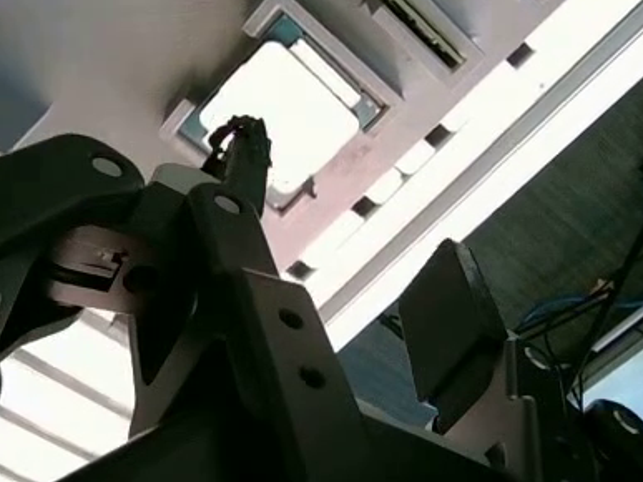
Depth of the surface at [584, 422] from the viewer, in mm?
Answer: 111
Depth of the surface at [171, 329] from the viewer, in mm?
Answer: 107
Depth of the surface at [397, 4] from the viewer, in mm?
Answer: 195
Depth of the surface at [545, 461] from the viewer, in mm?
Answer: 89
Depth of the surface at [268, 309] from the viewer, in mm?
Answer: 90
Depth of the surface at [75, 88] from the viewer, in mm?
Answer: 230
